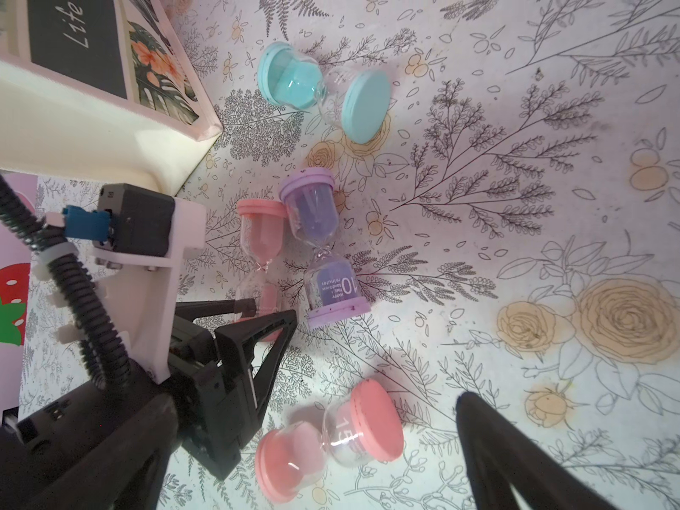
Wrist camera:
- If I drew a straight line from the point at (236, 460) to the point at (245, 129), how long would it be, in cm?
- 26.0 centimetres
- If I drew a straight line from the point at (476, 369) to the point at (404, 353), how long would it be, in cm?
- 4.3 centimetres
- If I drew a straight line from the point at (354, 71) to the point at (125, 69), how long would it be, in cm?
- 20.9 centimetres
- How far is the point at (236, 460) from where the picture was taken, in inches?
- 6.0 inches
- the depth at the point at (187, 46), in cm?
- 33.5 centimetres
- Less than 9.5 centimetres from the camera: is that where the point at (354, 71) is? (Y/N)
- N
